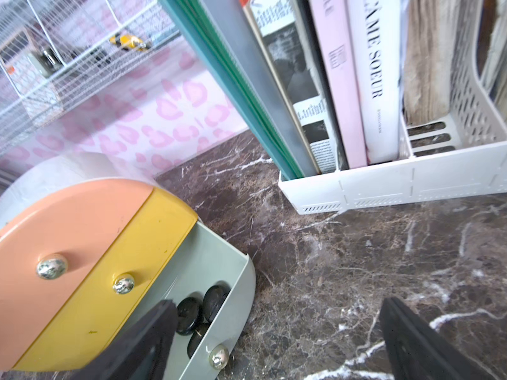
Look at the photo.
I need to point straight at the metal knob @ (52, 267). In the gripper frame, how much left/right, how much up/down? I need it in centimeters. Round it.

22 cm left and 7 cm down

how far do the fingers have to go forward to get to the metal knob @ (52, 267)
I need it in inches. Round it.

4 in

